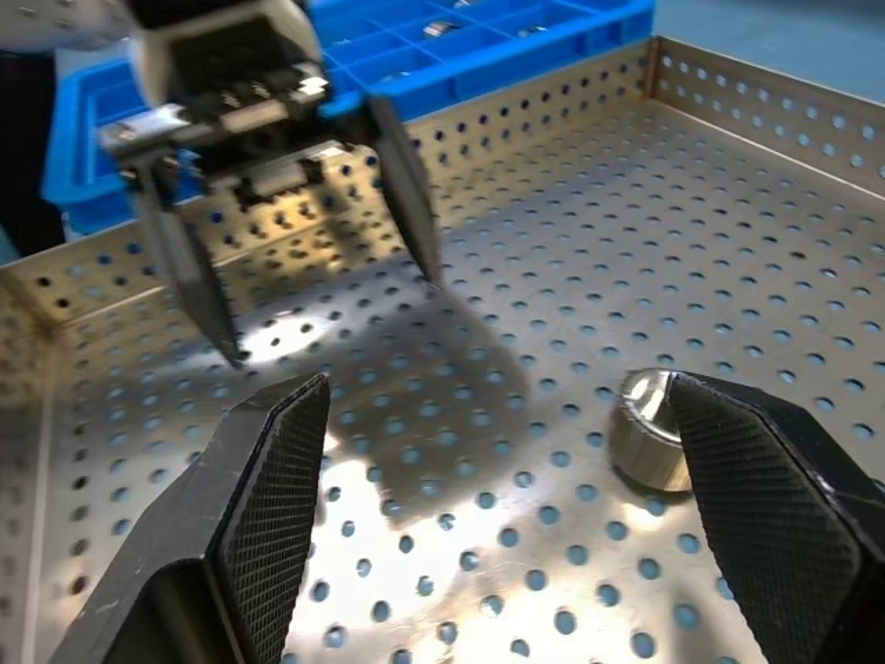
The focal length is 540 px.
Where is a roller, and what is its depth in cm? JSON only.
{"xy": [650, 422], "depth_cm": 16.0}
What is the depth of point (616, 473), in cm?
18.2
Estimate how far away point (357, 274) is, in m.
0.277
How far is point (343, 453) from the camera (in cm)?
20.5
